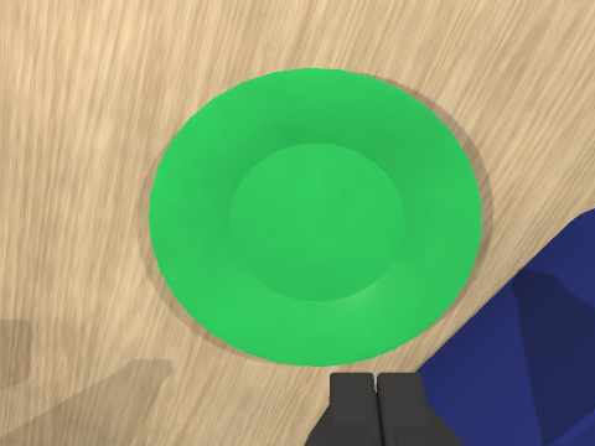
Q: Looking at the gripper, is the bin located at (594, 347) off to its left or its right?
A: Right
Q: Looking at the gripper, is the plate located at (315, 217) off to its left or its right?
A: Left
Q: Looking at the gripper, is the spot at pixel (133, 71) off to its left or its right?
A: Left
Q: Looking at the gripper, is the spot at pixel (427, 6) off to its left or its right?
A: Right
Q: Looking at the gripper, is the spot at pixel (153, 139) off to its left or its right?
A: Left
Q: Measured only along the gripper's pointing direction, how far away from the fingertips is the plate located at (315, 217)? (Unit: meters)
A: 0.130 m
